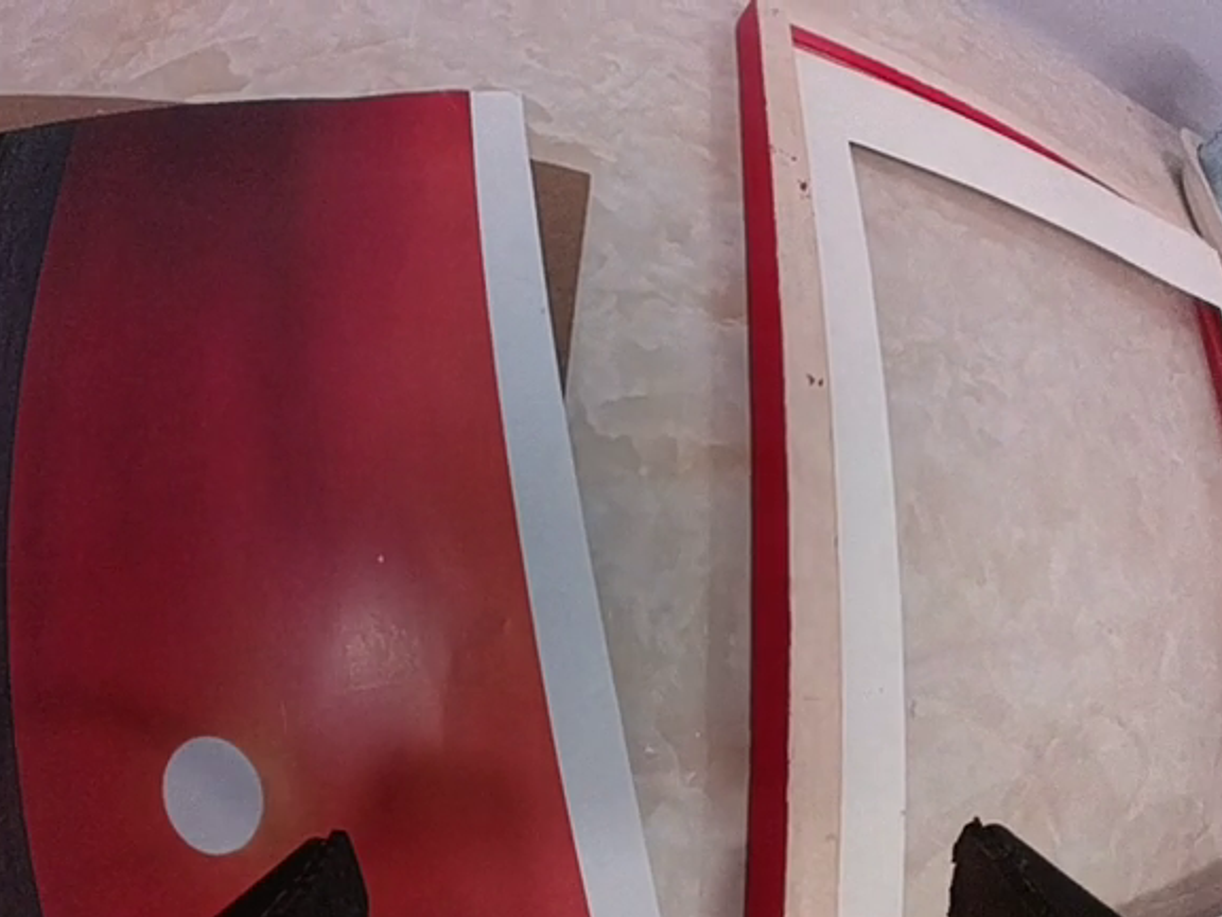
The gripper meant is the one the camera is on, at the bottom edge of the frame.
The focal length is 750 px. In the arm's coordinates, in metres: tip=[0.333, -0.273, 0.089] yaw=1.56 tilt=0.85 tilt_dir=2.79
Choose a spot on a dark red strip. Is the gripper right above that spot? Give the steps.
Dark red strip: pixel (766, 794)
Going straight down, the gripper lands at: (539, 832)
Error right in the picture ≈ 0.057 m
Error up in the picture ≈ 0.008 m
Picture right, in the arm's axes = (cos(yaw), sin(yaw)) = (cos(1.56), sin(1.56)) = (0.011, 1.000)
Picture up, in the arm's axes = (-sin(yaw), cos(yaw)) = (-1.000, 0.011)
Move = error right * picture right + error up * picture up = 0.057 * (0.011, 1.000) + 0.008 * (-1.000, 0.011) = (-0.007, 0.057) m
Target = tip + move = (0.333, -0.273) + (-0.007, 0.057) = (0.326, -0.216) m
Distance to move = sqrt((-0.007)^2 + 0.057^2) = 0.057 m
Lined up (within 0.02 m)? 0.057 >= 0.02, so no
